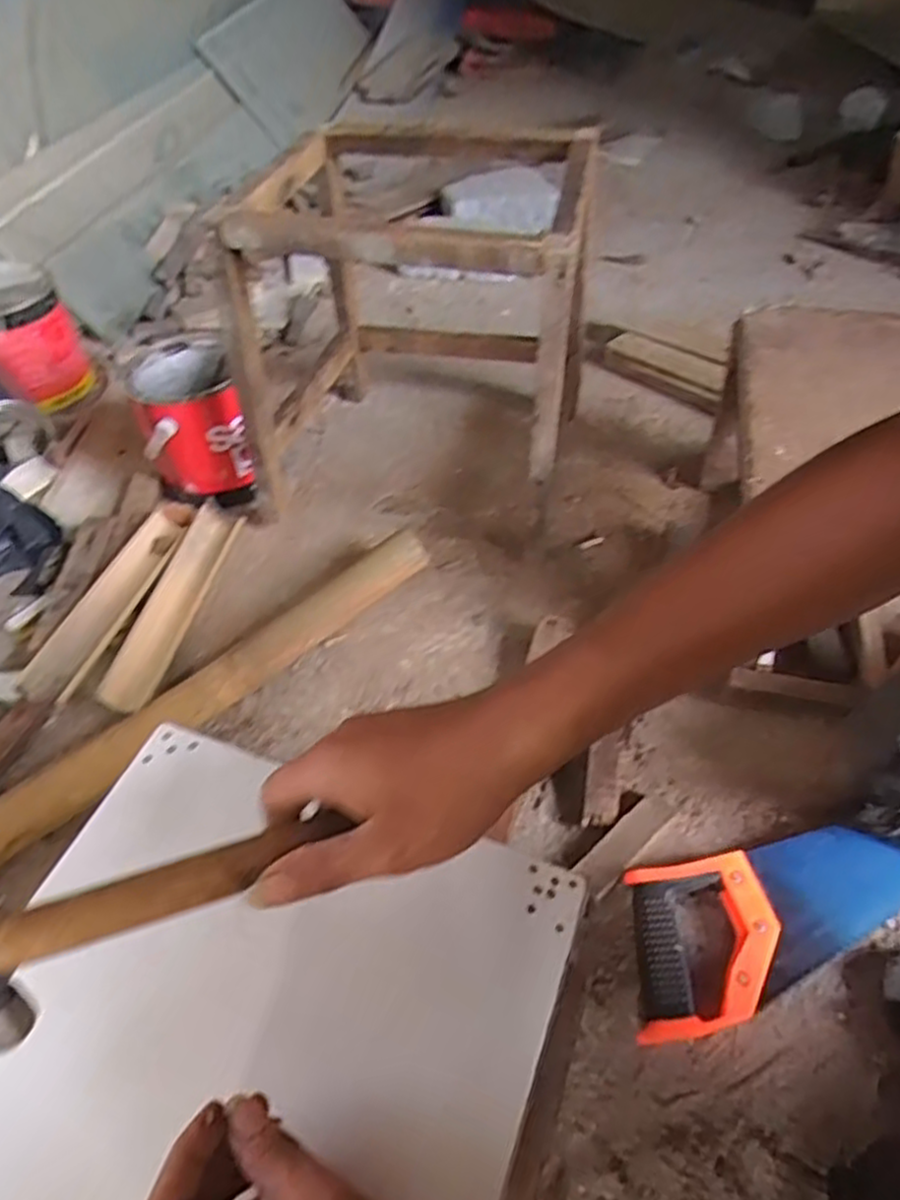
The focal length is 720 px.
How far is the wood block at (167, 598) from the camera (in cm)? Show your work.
Endpoints: (226, 514), (113, 712)
Physical size: about 24.6 cm
Apparent size = sqrt((226 - 113)^2 + (712 - 514)^2) = 228 px
Depth = focal length * physical size / apparent size = 720 * 24.6 / 228 = 77.7 cm
